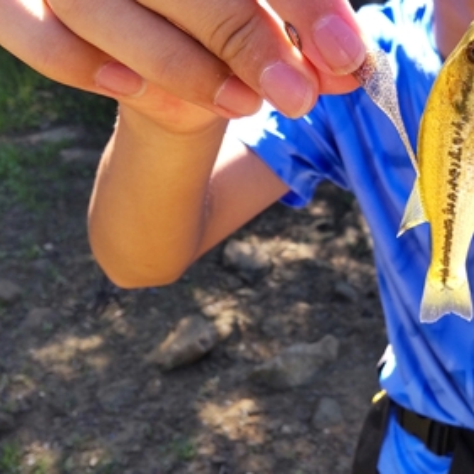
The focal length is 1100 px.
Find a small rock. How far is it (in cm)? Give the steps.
Position in the image: (297, 363)
Edge pixels: (257, 380), (338, 344)
Size in the image = sqrt((338 - 257)^2 + (380 - 344)^2) = 89 px
Real size: about 18.0 cm
Distance = focal length * real size / size in the image = 1100 * 18.0 / 89 = 222.5 cm
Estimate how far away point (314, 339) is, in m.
2.369
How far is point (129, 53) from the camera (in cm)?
94.1
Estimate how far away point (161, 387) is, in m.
2.195
